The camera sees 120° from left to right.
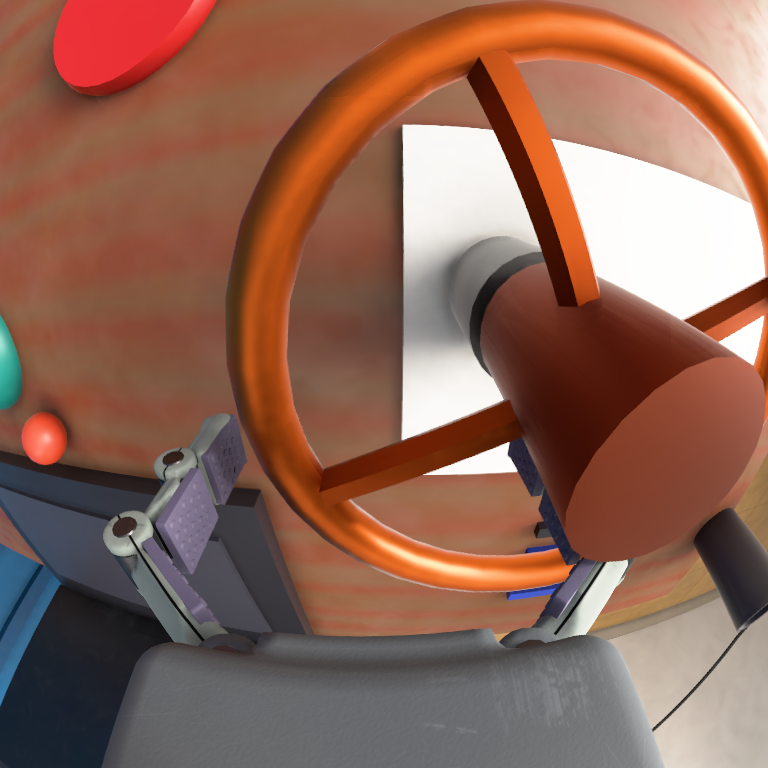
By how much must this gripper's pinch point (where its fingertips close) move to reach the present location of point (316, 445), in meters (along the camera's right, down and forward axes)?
(-0.039, 0.019, 0.087)

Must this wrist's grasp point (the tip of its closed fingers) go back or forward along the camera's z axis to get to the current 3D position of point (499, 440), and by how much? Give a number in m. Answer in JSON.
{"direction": "back", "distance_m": 0.047}

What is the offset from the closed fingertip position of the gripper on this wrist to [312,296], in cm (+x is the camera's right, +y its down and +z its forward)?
(-3.3, -6.4, 4.2)

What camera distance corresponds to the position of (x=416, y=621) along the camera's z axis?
1.128 ft

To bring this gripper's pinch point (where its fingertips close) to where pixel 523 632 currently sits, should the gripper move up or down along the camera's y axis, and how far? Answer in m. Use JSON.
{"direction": "down", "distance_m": 0.026}

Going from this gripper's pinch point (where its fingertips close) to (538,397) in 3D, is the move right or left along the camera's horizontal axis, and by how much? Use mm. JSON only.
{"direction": "right", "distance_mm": 35}

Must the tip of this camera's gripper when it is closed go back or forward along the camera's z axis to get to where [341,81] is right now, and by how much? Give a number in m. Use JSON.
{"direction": "back", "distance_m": 0.086}

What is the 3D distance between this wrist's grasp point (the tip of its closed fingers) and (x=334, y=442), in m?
0.091

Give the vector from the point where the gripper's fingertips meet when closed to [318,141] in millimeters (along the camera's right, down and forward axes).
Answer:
(-9, -65, -81)

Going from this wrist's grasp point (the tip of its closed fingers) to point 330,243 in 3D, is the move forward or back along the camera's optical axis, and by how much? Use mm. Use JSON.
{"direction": "forward", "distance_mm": 29}

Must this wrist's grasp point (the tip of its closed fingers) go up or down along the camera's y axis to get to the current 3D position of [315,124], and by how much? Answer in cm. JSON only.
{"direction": "up", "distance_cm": 6.8}

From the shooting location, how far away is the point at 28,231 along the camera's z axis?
152 mm

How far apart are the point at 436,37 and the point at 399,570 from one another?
148mm

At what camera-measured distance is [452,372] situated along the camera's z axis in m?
0.196

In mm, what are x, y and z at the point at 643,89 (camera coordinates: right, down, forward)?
(139, -158, 116)

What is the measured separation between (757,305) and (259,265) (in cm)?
14.0

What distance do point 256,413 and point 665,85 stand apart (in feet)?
0.433

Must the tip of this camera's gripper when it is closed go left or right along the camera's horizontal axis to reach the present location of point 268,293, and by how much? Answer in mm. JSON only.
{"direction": "left", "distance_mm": 21}

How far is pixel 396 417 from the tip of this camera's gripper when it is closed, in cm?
7.6

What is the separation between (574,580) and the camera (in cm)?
6.3
